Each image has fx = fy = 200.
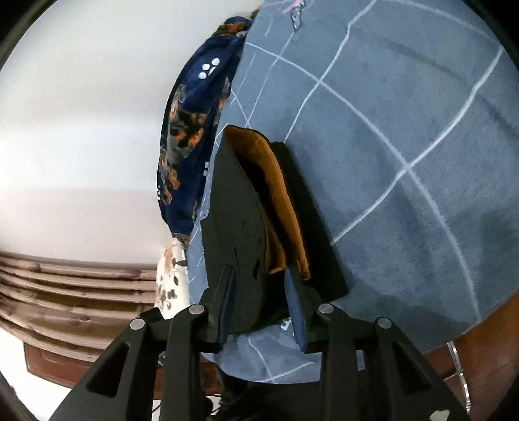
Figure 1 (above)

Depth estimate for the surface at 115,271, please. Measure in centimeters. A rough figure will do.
Its depth is about 114 cm.
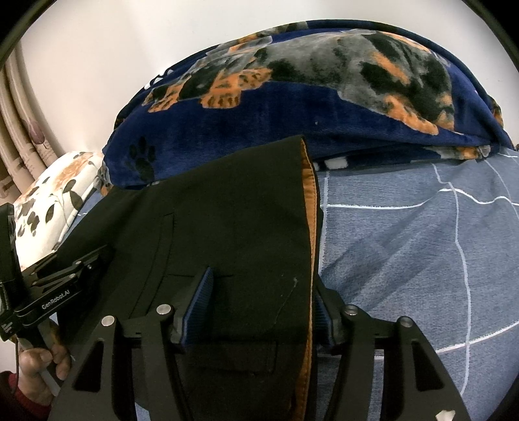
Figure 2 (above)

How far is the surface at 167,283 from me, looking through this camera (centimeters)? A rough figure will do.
13 cm or so.
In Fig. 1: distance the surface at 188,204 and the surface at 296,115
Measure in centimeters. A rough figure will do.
Around 54 cm.
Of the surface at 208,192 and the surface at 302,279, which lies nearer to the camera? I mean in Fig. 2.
Going with the surface at 302,279.
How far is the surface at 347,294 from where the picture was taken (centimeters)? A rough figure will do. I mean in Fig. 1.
Somewhere near 13 cm.
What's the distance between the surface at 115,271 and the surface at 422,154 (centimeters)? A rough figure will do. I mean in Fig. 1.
Roughly 160 cm.
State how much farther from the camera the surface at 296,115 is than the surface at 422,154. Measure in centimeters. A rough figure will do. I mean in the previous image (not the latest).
Roughly 11 cm farther from the camera.
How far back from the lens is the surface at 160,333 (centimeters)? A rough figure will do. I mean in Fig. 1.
Somewhere near 7 cm.
